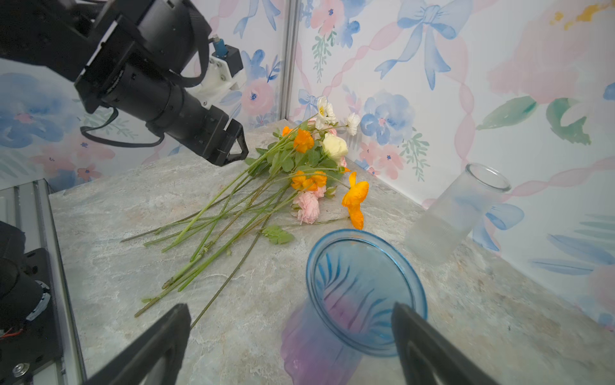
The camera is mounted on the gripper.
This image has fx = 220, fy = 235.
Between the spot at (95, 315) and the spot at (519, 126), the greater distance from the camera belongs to the spot at (519, 126).
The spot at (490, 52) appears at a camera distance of 41.9 cm.
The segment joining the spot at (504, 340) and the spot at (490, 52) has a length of 49.7 cm.
